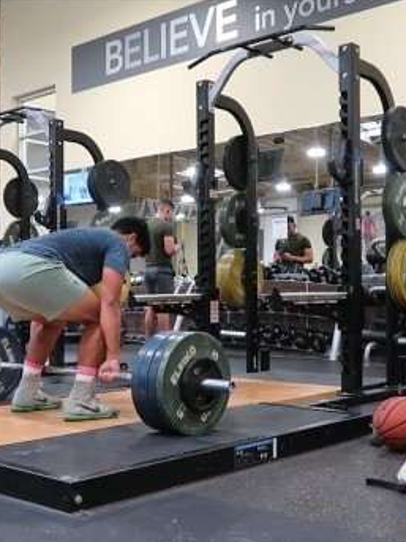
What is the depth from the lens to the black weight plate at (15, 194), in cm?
549.6
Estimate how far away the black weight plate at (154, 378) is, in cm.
255.3
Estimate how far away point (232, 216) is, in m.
4.60
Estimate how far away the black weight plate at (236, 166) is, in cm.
453.9
